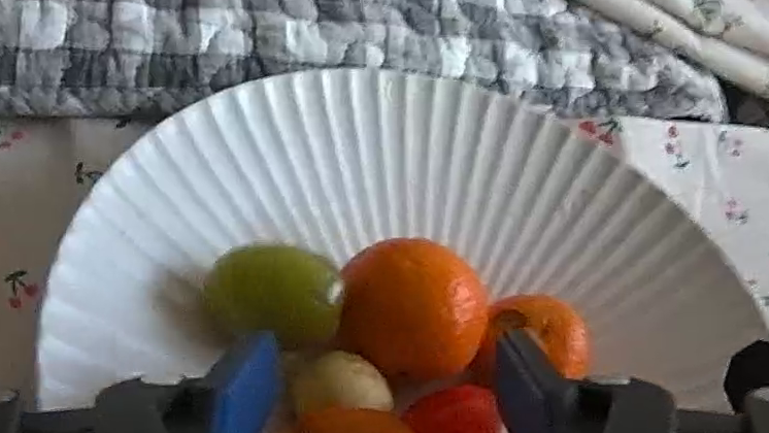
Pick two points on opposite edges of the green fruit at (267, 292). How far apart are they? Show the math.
Physical size ≈ 3.5 cm
Opposite edges: (206, 278), (341, 309)
Size in the image = √((341 - 206)² + (309 - 278)²) = 139 px
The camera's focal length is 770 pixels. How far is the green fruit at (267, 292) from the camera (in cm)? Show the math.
Depth = focal length × physical size / size in the image = 770 × 3.5 / 139 = 19.4 cm
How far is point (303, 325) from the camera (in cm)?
18.7
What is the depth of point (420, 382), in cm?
19.7
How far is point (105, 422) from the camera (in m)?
0.087
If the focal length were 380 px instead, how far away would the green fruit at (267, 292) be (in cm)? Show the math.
Depth = focal length × physical size / size in the image = 380 × 3.5 / 139 = 9.6 cm
